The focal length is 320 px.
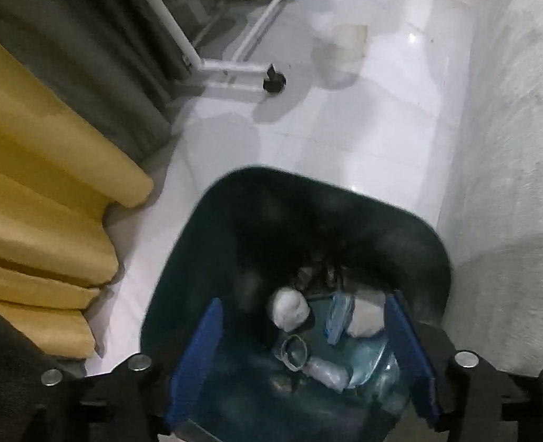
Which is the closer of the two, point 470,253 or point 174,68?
point 470,253

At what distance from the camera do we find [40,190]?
0.510 m

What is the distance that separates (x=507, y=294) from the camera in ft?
0.342

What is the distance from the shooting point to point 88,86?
1.609 ft

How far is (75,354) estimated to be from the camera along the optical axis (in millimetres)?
562

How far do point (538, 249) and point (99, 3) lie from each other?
747mm

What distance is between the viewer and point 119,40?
0.557 meters

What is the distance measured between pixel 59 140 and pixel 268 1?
27.57 inches

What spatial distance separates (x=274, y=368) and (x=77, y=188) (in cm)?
51.9

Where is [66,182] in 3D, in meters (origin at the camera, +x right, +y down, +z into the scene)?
(-0.418, -0.073, 0.557)

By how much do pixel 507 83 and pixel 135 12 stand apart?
672 millimetres

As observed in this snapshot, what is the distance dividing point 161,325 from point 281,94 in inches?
21.50

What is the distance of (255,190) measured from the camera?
298 millimetres

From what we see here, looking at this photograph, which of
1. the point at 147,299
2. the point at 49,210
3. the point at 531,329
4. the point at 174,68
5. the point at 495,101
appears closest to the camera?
the point at 531,329

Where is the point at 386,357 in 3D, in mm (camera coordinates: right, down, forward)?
(166, 204, 429)

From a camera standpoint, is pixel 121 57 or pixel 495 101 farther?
pixel 121 57

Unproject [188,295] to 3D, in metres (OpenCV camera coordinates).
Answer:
(-0.082, 0.072, 0.304)

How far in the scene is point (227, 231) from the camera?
326 millimetres

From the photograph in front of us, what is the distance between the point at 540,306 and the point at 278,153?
0.561m

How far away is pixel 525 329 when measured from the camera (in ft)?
0.274

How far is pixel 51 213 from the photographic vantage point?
523 mm

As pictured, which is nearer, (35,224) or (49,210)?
(35,224)

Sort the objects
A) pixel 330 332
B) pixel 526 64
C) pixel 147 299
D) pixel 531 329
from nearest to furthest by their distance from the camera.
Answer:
pixel 531 329 → pixel 526 64 → pixel 330 332 → pixel 147 299
